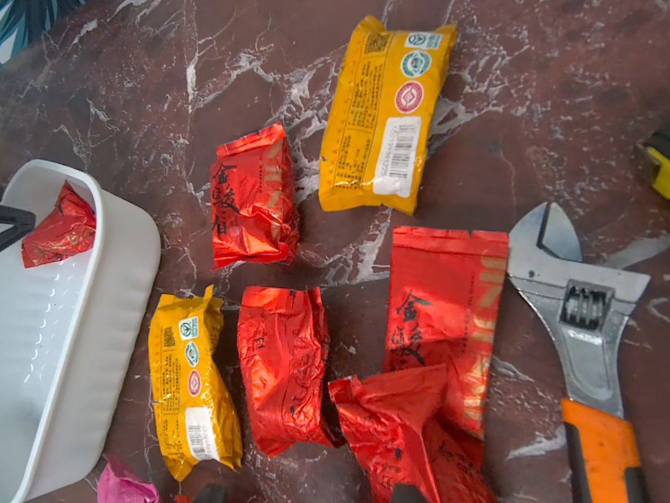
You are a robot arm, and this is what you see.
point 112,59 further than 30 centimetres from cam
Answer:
yes
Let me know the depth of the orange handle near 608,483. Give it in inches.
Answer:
Looks like 6.4 inches.
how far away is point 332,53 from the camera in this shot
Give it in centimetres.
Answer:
Depth: 28.5 centimetres.
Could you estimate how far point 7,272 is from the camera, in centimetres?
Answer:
Looks like 34.3 centimetres.
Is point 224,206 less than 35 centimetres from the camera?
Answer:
yes
